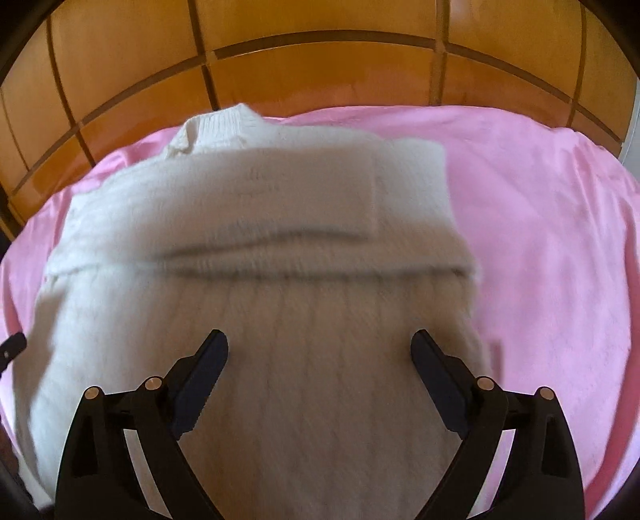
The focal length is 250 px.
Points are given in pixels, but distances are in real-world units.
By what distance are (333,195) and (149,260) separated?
0.453 ft

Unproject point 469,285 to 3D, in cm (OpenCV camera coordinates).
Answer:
(8.8, 1.1, 12.7)

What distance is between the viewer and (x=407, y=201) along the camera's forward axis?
0.526ft

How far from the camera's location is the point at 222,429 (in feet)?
0.305

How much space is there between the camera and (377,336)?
0.117 m

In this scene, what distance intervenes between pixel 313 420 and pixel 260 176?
159mm

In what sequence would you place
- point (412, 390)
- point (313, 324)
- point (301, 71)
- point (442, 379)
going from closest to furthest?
point (442, 379), point (412, 390), point (313, 324), point (301, 71)

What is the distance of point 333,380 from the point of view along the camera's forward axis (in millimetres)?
106

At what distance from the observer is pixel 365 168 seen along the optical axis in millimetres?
174

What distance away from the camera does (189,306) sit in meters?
0.131

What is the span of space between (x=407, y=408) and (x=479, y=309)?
9.9 centimetres

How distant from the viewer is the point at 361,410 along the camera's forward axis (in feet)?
0.320

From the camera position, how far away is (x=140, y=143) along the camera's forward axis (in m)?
0.337

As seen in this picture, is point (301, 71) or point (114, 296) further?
point (301, 71)

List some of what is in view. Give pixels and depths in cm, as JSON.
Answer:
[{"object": "glossy wooden headboard", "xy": [320, 67], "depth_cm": 29.7}, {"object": "sweater", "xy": [279, 208], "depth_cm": 15.2}]

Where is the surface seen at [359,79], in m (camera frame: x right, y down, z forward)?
(0.062, -0.305, 0.313)

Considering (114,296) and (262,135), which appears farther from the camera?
(262,135)

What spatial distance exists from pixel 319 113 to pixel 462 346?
36.4cm
